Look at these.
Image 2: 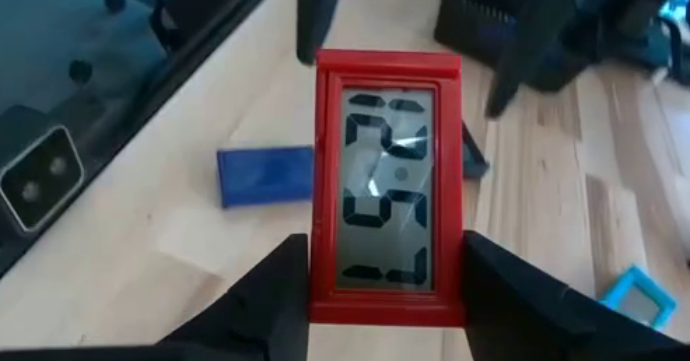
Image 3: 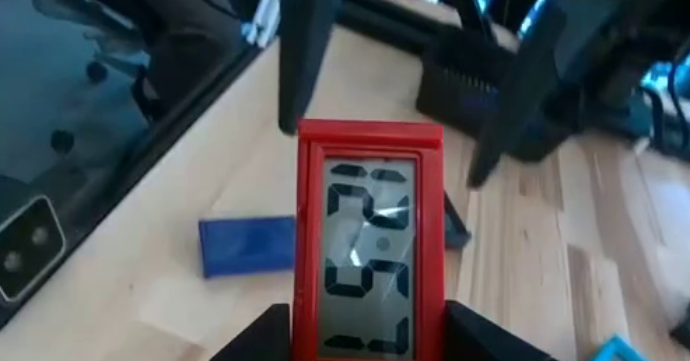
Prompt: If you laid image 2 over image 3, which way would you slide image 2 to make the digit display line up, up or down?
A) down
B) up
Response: A)

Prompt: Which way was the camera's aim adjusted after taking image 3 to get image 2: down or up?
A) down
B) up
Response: A)

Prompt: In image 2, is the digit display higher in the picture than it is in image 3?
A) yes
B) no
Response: A)

